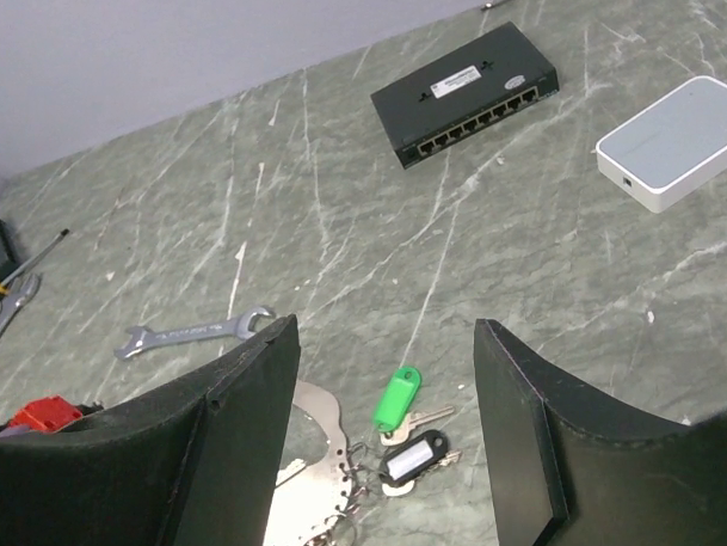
Say the depth of the surface at 131,394. No need to be exact. 19 inches
Say the depth of the surface at 677,195. No need to be exact. 13 inches
Say the depth of the surface at 327,267. No need to be exact. 18 inches
